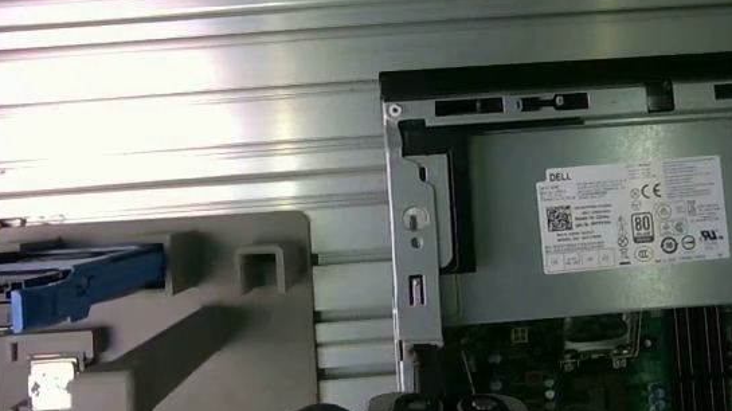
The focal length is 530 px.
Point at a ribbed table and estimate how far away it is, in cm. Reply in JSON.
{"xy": [176, 38], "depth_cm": 37.5}
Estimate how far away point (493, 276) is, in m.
0.21
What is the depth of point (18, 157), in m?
0.37
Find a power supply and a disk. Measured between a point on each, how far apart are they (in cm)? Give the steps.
Power supply: at (606, 224), depth ≈ 21.6 cm
Disk: at (54, 270), depth ≈ 23.7 cm
Difference across the image ≈ 24.1 cm
Depth difference = 23.7 − 21.6 = 2.1 cm
Distance = √(difference across the image² + depth difference²) = √(24.1² + 2.1²) = 24.2 cm
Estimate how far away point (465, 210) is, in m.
0.20
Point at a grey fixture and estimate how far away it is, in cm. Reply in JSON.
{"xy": [230, 360], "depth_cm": 36.0}
